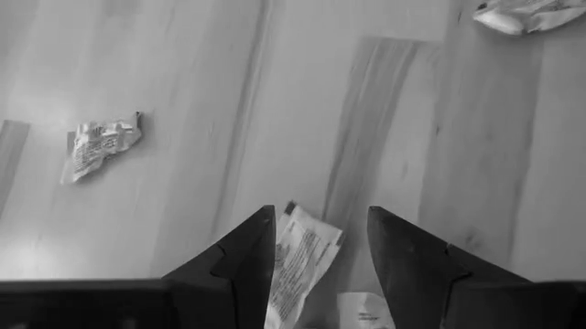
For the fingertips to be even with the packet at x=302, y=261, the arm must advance 2.1 cm.
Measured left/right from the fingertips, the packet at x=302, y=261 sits 0.7 cm left.
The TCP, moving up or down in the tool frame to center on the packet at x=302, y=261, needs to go 3.5 cm down.
